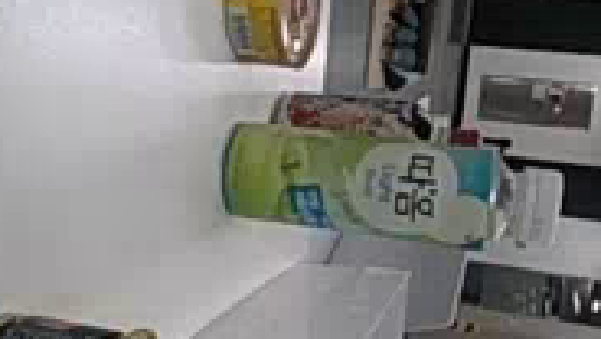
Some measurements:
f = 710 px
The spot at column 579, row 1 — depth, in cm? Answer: about 935 cm
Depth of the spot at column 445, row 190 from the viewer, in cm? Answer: about 36 cm
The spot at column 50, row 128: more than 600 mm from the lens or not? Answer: nope
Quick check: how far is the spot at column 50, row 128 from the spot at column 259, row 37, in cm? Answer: about 16 cm
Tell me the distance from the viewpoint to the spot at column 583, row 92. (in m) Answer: about 9.65 m
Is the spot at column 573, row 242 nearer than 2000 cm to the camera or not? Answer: yep
